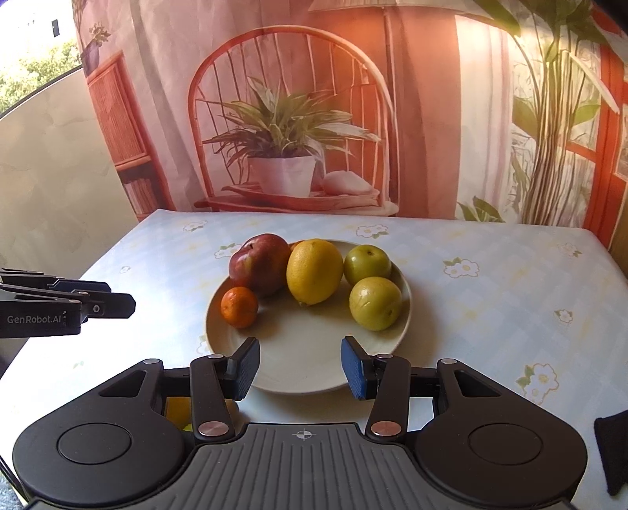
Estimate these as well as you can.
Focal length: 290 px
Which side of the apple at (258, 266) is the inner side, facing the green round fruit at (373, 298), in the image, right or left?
right
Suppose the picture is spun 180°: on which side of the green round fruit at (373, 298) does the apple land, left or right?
right
